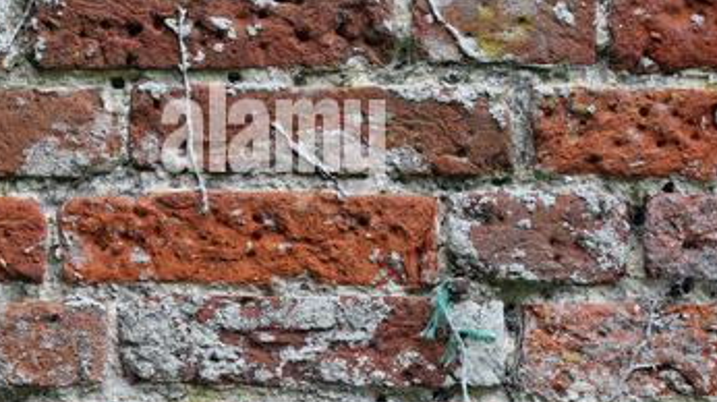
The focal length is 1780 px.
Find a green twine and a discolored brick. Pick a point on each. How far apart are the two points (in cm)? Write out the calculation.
Green twine: pixel (454, 334), depth ≈ 103.4 cm
Discolored brick: pixel (297, 340), depth ≈ 103.7 cm
Difference in the image plane ≈ 9.2 cm
Depth difference = 103.7 - 103.4 = 0.3 cm
Distance = sqrt(difference in the image plane^2 + depth difference^2) = sqrt(9.2^2 + 0.3^2) = 9.2 cm
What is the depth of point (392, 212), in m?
1.034
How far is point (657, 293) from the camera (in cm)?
103.7
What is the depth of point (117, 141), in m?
1.041
